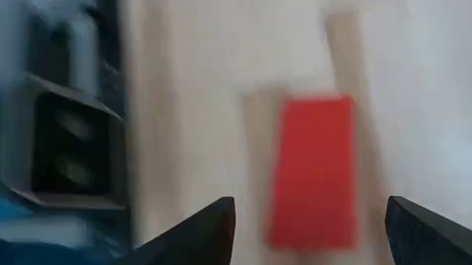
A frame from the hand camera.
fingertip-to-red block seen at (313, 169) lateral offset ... right: 0.2cm
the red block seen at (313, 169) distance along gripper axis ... 1.7cm
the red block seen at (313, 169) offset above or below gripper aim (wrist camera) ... up: 0.8cm
